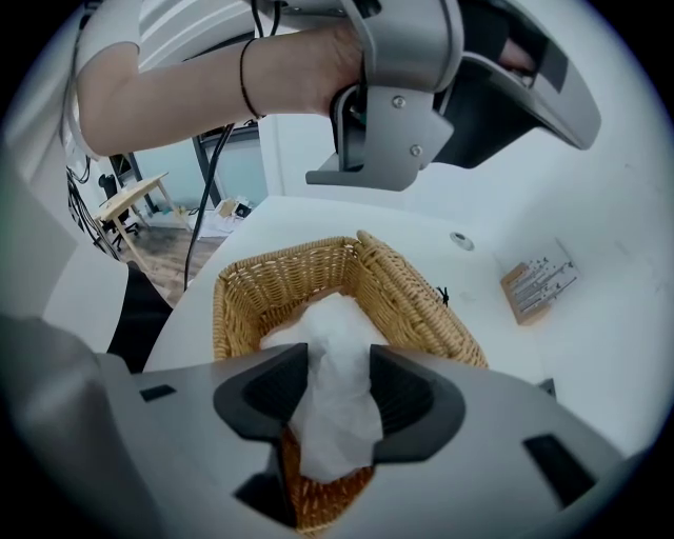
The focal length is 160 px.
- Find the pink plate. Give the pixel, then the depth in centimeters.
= Pink plate not visible.
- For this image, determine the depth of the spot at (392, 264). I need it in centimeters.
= 12.5
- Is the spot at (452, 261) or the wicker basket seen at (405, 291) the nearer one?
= wicker basket seen at (405, 291)
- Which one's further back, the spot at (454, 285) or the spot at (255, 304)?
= spot at (454, 285)
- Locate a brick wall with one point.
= Not in the image.
